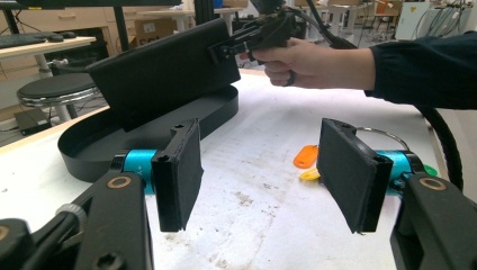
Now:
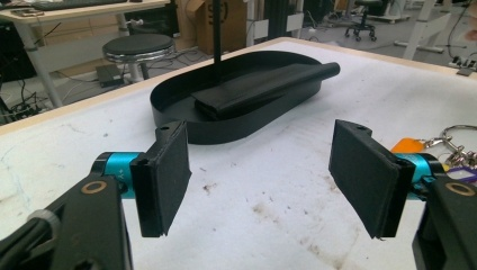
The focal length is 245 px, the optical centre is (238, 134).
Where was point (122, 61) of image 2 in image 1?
[42, 104]
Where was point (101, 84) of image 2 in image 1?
[23, 132]
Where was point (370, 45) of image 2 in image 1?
hidden
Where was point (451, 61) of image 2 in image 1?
hidden
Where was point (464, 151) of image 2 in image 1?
hidden
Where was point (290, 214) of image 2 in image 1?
[202, 234]
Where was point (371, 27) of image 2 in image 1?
hidden
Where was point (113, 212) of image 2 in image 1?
on the gripper
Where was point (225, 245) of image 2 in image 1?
out of view
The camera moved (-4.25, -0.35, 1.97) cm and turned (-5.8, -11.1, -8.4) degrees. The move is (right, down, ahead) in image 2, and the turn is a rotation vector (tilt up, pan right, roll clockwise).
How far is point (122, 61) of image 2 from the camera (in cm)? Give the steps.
Same point in image 1: (42, 104)
Lens distortion: small
Without the rotation = (42, 104) rotated by (5.8, 11.1, 8.4) degrees = (114, 61)
Parallax in x = 114 - 122 = -8 px, too small to triangulate
Depth ≈ 101.7 cm
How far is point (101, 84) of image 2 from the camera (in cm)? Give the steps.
Same point in image 1: (23, 132)
Lens distortion: small
Without the rotation = (23, 132) rotated by (5.8, 11.1, 8.4) degrees = (98, 84)
Parallax in x = 98 - 101 = -3 px, too small to triangulate
Depth ≈ 192.4 cm
